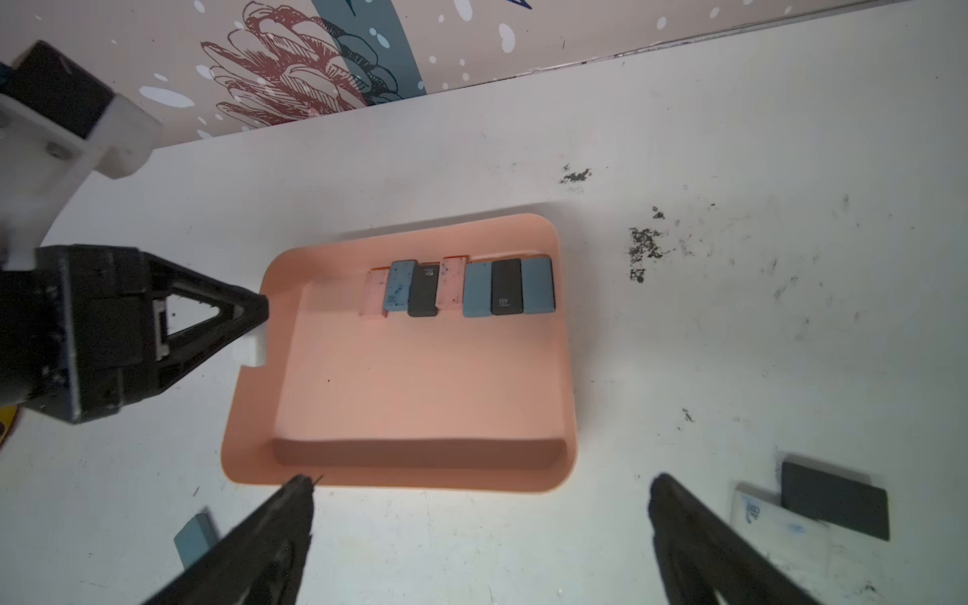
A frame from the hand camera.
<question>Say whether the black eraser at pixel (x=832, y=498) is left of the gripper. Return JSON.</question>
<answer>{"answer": false}</answer>
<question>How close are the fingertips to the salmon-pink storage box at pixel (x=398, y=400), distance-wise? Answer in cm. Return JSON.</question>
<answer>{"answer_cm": 20.4}</answer>
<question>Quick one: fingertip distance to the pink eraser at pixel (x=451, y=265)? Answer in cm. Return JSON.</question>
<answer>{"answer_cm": 22.8}</answer>
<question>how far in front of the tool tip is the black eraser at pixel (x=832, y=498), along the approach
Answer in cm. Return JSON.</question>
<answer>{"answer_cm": 6.5}</answer>
